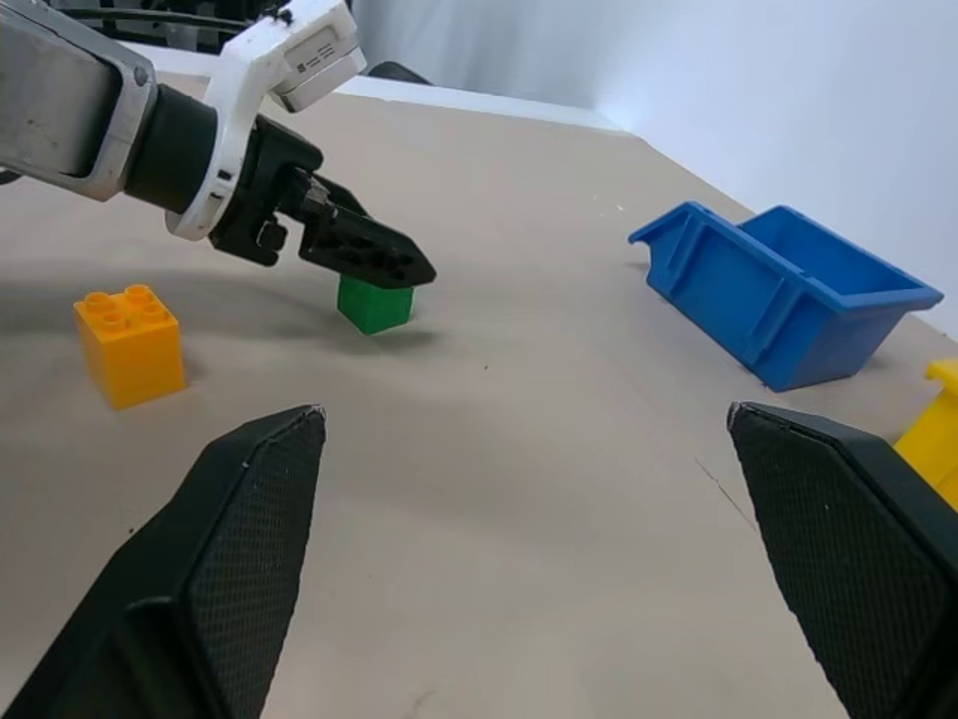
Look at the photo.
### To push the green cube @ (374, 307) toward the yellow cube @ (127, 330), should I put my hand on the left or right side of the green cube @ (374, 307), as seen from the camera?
Right

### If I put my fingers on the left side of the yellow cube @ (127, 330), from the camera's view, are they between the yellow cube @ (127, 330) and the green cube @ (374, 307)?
No

